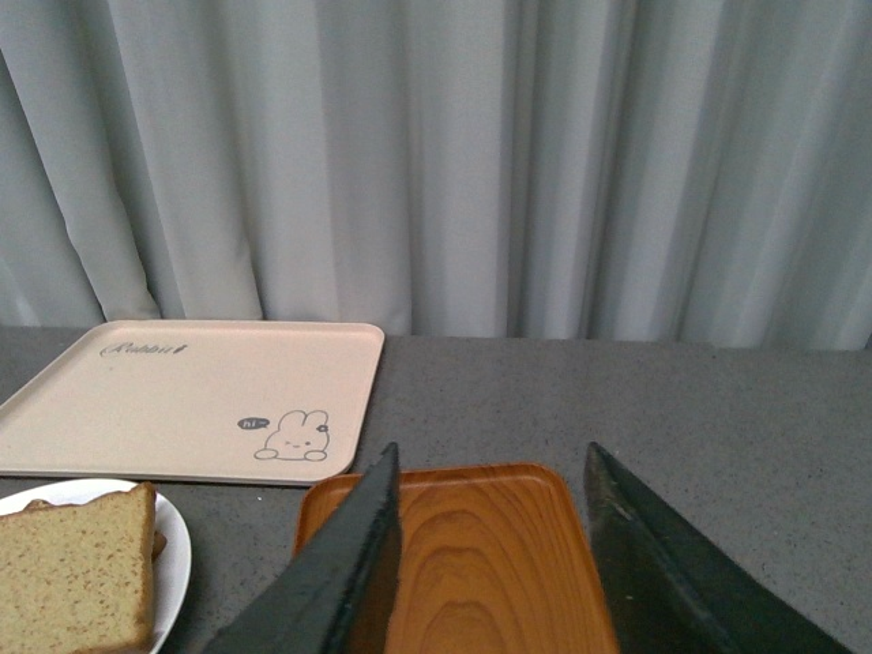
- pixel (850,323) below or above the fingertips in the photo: above
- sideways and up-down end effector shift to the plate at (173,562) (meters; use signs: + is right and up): -0.19, -0.26
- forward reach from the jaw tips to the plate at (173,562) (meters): 0.17
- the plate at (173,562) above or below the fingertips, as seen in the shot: below
